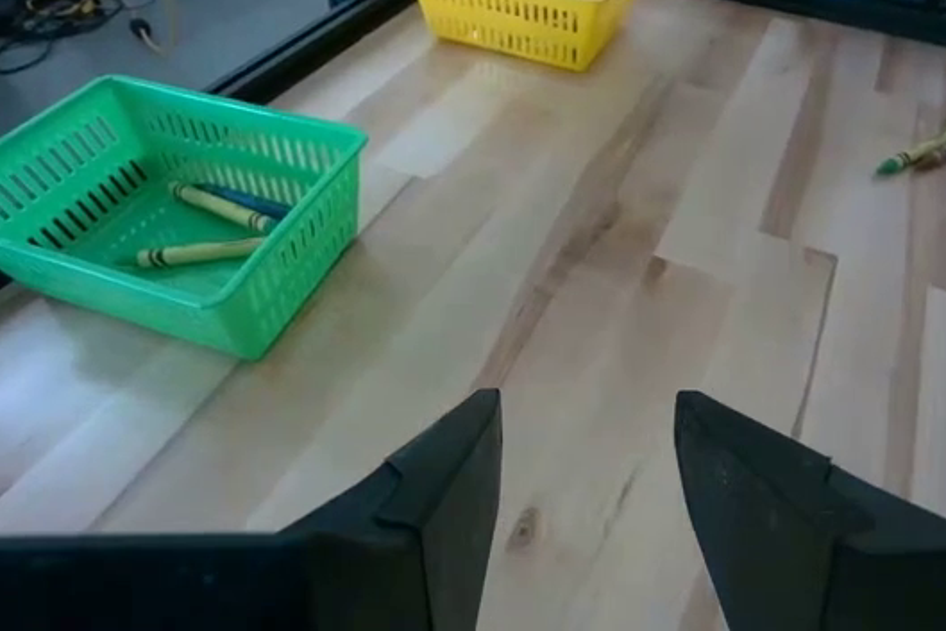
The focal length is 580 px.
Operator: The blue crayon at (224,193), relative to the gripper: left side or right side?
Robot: Left
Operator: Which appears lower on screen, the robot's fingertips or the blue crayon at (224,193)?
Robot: The robot's fingertips
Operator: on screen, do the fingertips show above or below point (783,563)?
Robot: Above
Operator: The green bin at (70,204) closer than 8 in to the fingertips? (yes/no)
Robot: No
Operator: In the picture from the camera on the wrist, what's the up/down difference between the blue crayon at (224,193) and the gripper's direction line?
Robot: Up: 0.4 in
